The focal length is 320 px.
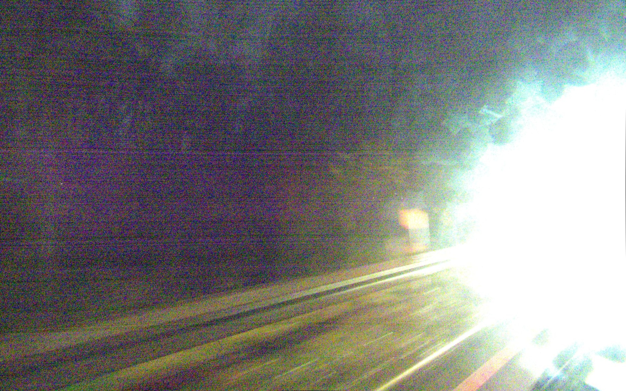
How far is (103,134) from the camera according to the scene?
7.35 m

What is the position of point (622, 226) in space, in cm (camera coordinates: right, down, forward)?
(1487, 161, 1536)

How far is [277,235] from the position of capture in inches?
287

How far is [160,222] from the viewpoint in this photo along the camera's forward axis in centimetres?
510

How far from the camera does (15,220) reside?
466 cm

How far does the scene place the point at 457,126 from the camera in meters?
46.0

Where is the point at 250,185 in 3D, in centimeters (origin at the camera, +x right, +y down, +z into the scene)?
(-150, -15, 830)

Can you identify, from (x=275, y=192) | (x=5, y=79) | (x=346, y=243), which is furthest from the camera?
(x=346, y=243)

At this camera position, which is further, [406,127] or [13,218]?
[406,127]

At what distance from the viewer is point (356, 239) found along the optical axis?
8110 millimetres

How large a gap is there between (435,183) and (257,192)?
22.1 ft

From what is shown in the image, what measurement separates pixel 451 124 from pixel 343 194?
42650mm

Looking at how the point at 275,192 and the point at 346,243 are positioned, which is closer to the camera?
the point at 275,192

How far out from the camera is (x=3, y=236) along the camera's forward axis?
4950 millimetres

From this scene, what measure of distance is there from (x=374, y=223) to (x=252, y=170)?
11.4 feet

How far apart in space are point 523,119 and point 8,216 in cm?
4767

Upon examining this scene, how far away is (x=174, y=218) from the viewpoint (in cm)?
594

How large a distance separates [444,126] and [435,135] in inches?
63.1

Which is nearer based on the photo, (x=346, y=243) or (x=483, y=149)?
(x=346, y=243)

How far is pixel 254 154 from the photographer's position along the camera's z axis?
8.06 m

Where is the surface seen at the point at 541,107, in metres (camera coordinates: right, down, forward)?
(26.06, -9.07, 36.29)

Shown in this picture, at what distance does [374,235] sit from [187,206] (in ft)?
15.5

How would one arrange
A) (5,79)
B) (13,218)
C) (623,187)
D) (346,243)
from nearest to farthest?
(13,218) < (5,79) < (346,243) < (623,187)
